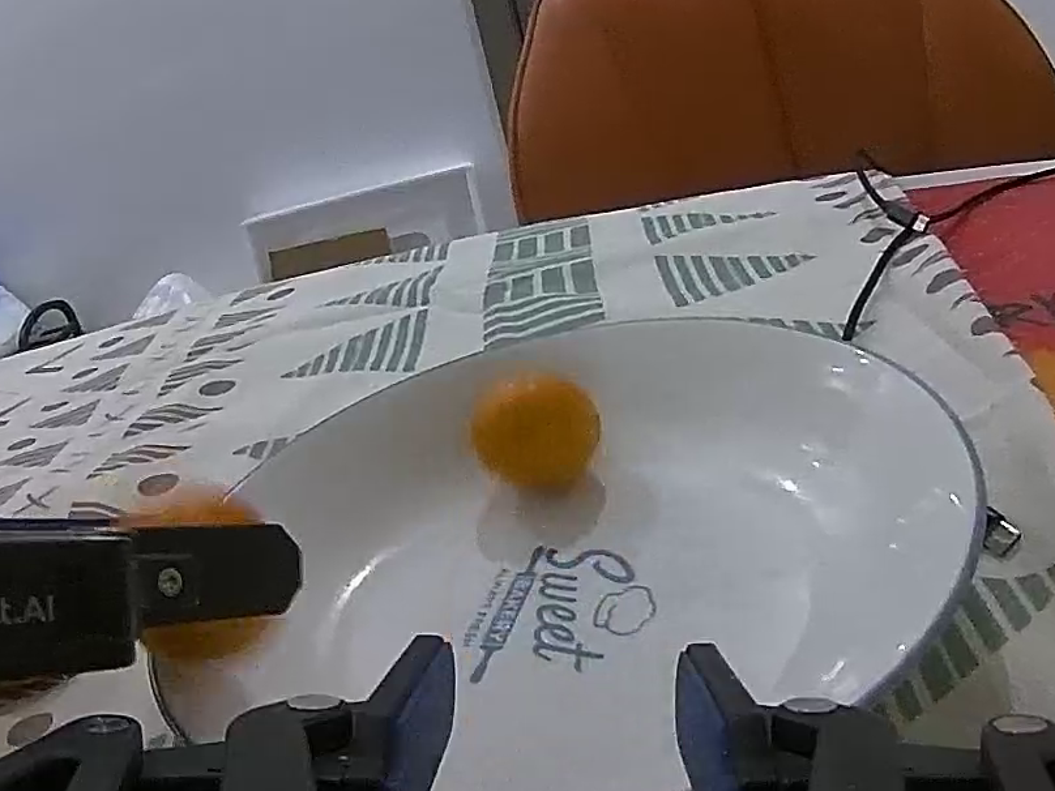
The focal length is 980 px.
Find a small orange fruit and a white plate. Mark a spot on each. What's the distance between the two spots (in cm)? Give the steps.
Small orange fruit: pixel (533, 423), depth ~ 28.2 cm
White plate: pixel (780, 500), depth ~ 26.5 cm
Gap in the image plane ~ 7.2 cm
Depth gap = 28.2 - 26.5 = 1.7 cm
Total distance = sqrt(gap in the image plane**2 + depth gap**2) = sqrt(7.2**2 + 1.7**2) = 7.4 cm
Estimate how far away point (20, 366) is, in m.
0.624
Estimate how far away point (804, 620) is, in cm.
22.3
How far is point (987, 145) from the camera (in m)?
0.749
